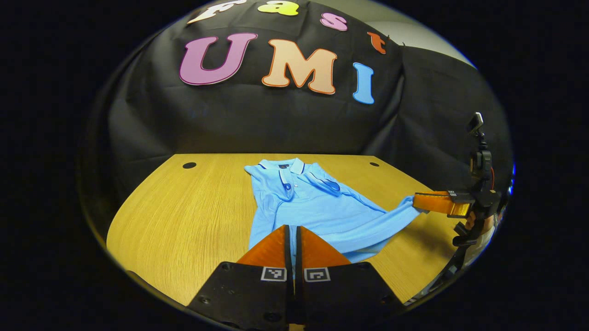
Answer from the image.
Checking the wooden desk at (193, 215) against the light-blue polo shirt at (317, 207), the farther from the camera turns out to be the light-blue polo shirt.
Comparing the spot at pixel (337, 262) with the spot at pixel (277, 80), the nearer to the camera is the spot at pixel (337, 262).
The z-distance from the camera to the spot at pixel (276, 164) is 53.7 cm.
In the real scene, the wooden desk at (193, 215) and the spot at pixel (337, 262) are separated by 28.5 cm, point to point.
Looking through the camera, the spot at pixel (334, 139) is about 70.4 cm away.
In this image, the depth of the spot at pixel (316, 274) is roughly 6.0 cm.
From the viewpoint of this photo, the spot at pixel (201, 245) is 17.7 cm away.
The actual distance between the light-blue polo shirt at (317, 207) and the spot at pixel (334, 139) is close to 49.2 cm.
